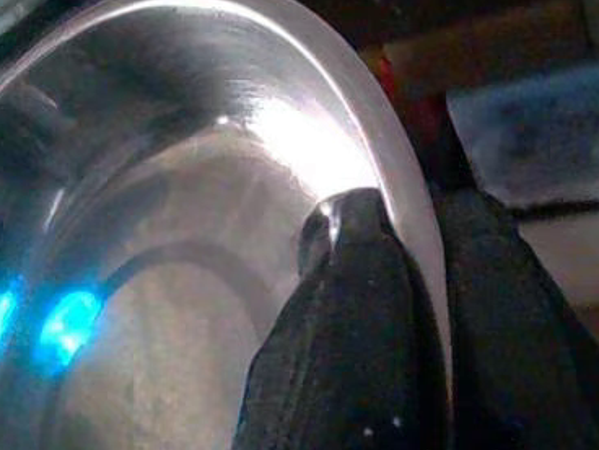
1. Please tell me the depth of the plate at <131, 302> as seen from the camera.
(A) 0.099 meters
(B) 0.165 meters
(B)
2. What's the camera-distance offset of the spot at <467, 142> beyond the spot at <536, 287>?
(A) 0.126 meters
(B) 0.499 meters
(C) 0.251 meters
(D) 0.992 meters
(D)
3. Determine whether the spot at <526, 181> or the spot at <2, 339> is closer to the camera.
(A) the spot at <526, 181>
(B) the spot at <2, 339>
(B)
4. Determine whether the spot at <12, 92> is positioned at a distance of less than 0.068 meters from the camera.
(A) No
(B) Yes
(A)
